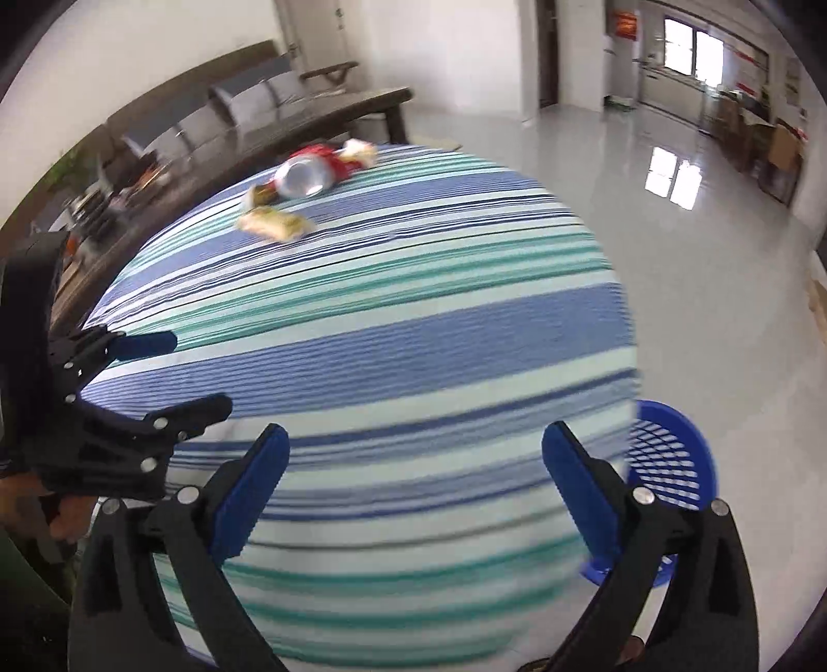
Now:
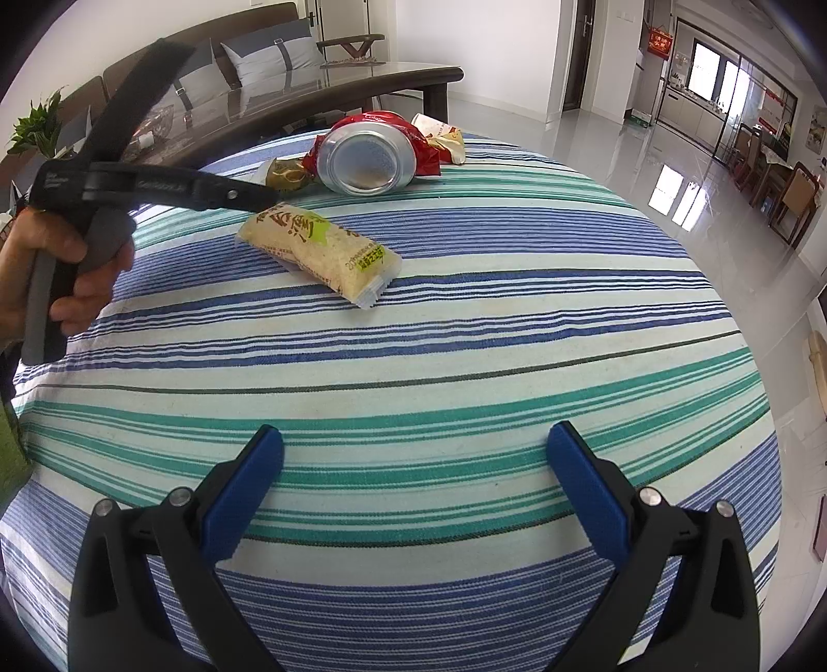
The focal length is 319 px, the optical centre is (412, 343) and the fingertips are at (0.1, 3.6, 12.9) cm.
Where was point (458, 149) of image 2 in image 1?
[371, 159]
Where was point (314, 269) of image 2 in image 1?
[269, 233]
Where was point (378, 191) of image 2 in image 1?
[313, 193]
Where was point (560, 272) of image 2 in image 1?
[407, 212]
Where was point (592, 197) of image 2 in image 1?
[463, 167]
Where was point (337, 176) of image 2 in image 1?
[288, 189]
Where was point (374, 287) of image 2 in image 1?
[296, 235]
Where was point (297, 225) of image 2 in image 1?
[262, 214]
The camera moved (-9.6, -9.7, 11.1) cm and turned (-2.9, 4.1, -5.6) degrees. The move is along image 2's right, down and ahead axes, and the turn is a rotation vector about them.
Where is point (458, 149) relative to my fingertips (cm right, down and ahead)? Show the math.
In image 1: (371, 159)
Lens distortion: too large to triangulate
Estimated depth ≈ 24.1 cm
Right of the camera ≈ 4.0 cm
Down from the camera ≈ -17.0 cm
From the fingertips = (right, down, depth) − fingertips = (4.0, -17.0, 24.1) − (0.1, 3.6, 12.9) = (3.9, -20.6, 11.2) cm
Is that point where the fingertips would close? no
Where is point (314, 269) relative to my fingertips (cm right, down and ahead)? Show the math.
In image 1: (269, 233)
Lens distortion: too large to triangulate
Estimated depth ≈ 14.3 cm
Right of the camera ≈ -4.7 cm
Down from the camera ≈ -3.5 cm
From the fingertips = (right, down, depth) − fingertips = (-4.7, -3.5, 14.3) − (0.1, 3.6, 12.9) = (-4.8, -7.1, 1.4) cm
Is that point where the fingertips would close? no
